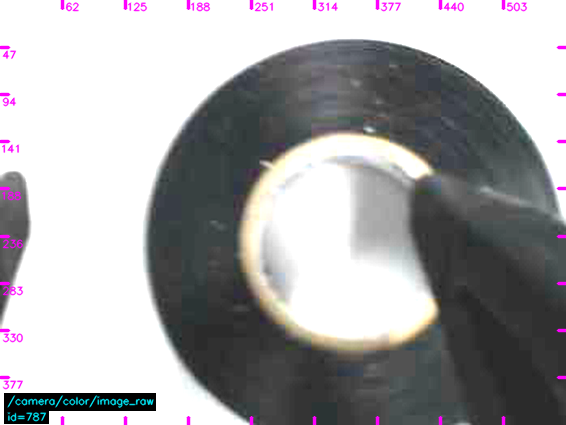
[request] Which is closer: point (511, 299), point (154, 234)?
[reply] point (511, 299)
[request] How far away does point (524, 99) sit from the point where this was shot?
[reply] about 19.0 centimeters
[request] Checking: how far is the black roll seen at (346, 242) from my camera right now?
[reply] about 18.5 centimeters
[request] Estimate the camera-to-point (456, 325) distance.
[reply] about 14.7 centimeters
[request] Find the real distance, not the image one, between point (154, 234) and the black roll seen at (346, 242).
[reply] about 3.9 centimeters
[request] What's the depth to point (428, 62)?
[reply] about 16.3 centimeters
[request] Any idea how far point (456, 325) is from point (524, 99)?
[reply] about 5.9 centimeters
